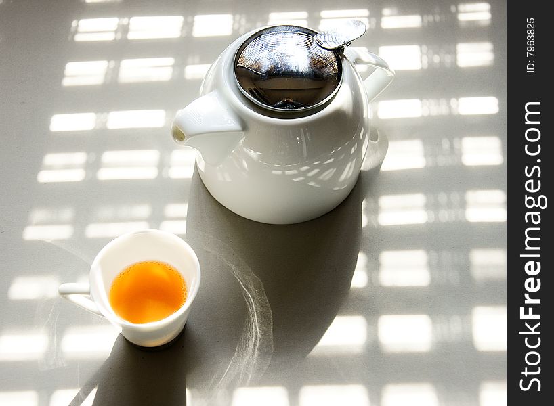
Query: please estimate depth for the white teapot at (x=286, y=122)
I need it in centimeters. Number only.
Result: 72.1
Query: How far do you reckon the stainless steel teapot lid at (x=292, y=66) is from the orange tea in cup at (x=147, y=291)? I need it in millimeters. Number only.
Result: 206
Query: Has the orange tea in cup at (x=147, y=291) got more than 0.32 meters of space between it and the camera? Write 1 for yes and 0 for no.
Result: 1
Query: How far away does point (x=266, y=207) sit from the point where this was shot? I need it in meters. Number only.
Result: 0.785
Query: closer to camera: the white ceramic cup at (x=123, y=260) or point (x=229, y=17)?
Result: white ceramic cup at (x=123, y=260)
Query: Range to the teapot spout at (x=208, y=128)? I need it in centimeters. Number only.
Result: 71.8
